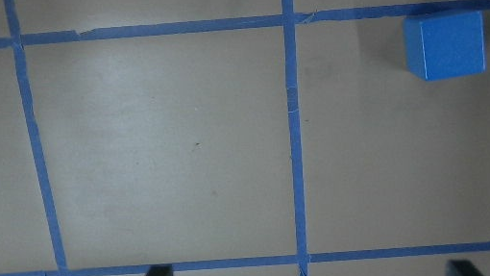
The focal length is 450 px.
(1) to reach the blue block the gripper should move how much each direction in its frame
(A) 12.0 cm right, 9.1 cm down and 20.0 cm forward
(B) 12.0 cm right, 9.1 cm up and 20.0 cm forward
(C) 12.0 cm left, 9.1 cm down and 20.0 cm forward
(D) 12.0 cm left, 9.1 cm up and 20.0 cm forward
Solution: B
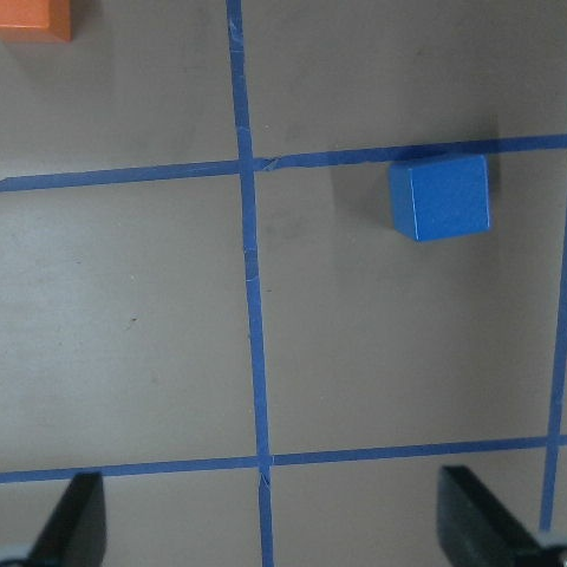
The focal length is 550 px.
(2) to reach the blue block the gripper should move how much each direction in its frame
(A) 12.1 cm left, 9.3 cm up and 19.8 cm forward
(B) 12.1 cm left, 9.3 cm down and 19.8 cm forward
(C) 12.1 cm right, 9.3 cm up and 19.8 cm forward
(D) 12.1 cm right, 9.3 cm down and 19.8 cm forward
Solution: C
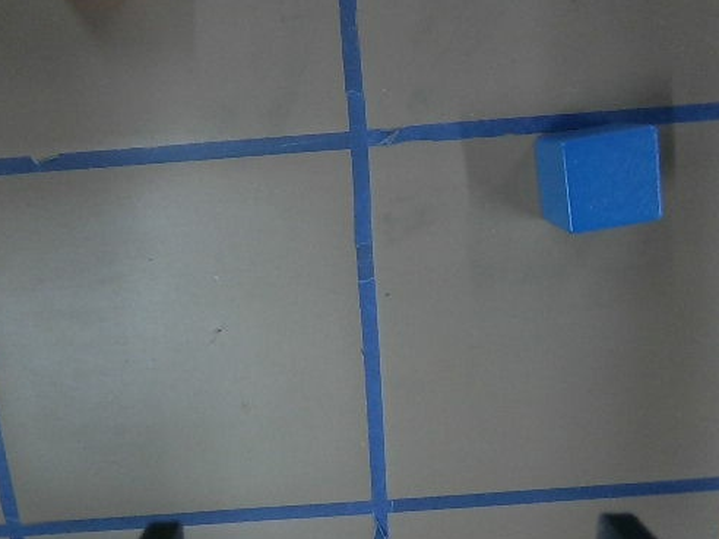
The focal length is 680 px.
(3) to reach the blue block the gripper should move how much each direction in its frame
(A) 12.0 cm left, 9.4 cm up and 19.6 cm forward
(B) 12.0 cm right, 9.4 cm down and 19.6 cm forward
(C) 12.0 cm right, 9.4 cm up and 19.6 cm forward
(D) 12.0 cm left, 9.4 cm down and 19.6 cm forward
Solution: C
